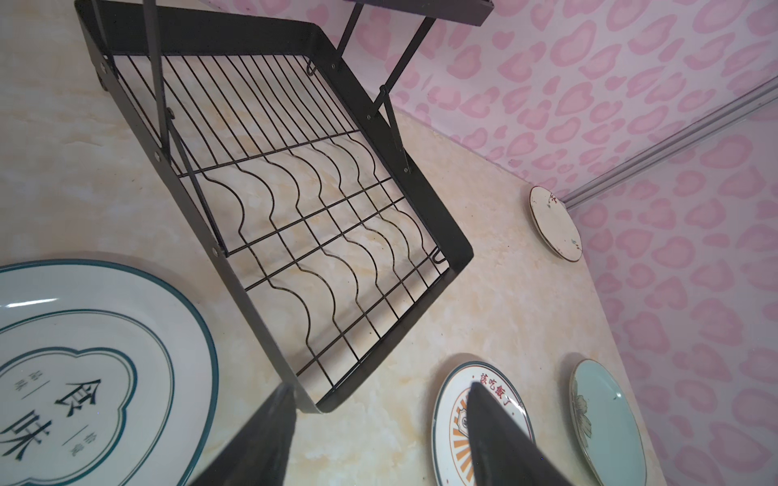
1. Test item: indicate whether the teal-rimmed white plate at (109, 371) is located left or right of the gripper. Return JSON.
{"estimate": "left"}
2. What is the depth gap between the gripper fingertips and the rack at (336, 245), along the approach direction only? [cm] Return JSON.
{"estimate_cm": 23.2}
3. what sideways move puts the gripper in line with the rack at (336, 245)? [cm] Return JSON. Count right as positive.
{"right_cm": -4.8}
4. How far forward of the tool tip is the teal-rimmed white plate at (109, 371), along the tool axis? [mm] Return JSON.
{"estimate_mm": 85}
